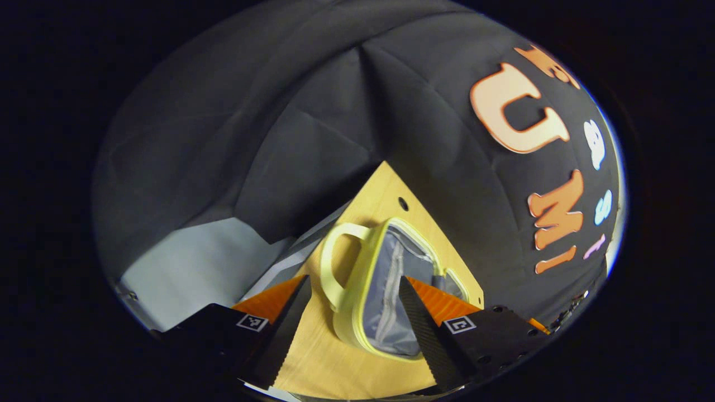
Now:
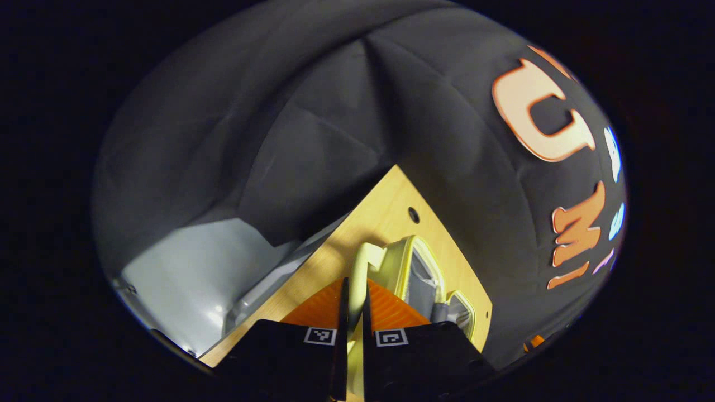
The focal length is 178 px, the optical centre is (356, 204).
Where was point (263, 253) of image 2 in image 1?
[260, 251]
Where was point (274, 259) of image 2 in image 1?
[271, 256]
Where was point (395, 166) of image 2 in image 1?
[384, 162]
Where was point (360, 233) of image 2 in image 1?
[361, 220]
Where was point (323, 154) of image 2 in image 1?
[319, 153]
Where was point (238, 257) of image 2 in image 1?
[235, 256]
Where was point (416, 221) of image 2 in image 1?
[406, 209]
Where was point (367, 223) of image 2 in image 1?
[366, 211]
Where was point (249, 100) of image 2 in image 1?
[254, 103]
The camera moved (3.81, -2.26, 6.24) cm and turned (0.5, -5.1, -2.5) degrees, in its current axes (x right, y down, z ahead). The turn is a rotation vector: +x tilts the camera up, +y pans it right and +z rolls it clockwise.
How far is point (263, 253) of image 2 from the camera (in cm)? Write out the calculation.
In image 1: (260, 251)
Lens distortion: too large to triangulate
Estimated depth ≈ 97.1 cm
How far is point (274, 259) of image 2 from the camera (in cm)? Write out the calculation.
In image 1: (271, 256)
Lens distortion: too large to triangulate
Estimated depth ≈ 100.1 cm
